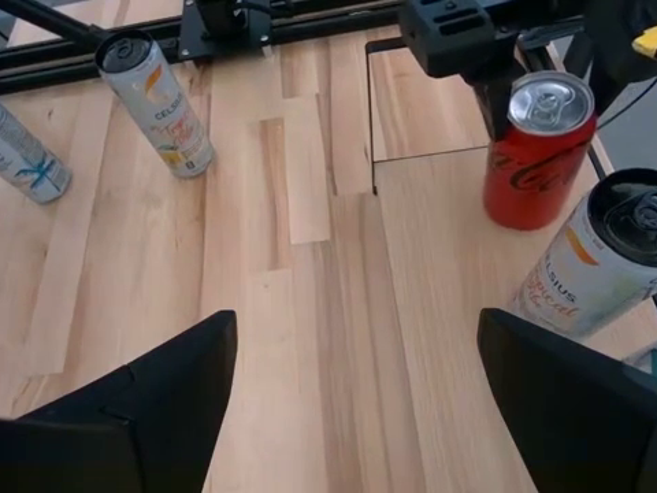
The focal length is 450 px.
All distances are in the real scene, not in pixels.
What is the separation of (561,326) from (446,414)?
105 millimetres

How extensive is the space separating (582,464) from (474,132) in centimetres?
47.5

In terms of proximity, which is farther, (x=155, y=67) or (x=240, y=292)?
(x=240, y=292)

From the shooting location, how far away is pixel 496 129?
290 mm

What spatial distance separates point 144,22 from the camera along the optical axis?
0.639m

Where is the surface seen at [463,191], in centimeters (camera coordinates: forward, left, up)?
(41.4, -12.5, 5.1)

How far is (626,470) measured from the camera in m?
0.063

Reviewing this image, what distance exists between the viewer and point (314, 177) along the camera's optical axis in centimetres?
49.7

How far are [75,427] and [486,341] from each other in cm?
8.5

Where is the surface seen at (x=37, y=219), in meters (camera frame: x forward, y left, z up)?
(0.512, 0.340, 0.031)

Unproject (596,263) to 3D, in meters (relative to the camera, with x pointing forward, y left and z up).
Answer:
(0.225, -0.135, -0.009)

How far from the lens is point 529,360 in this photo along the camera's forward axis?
0.085 m

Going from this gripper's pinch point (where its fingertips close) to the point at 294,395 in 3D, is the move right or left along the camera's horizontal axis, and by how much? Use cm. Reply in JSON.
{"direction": "left", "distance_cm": 3.8}

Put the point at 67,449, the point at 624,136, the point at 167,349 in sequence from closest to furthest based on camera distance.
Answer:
1. the point at 67,449
2. the point at 167,349
3. the point at 624,136

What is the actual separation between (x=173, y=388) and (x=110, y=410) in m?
0.012

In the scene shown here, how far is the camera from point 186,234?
48.0cm

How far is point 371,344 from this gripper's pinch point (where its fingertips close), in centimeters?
30.6

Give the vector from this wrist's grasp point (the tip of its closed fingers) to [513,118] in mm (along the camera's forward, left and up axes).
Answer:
(179, -111, 101)

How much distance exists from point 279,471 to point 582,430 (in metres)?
0.343

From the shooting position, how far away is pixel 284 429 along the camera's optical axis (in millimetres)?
380

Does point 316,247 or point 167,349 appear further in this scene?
point 316,247

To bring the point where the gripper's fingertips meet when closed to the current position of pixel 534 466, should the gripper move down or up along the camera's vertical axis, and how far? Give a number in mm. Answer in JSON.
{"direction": "down", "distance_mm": 23}

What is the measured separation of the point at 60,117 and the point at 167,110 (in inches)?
10.41

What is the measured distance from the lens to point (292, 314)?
42.7 cm

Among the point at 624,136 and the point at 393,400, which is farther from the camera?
the point at 624,136

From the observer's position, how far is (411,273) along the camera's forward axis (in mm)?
385

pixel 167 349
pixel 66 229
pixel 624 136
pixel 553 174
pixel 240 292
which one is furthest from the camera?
pixel 624 136
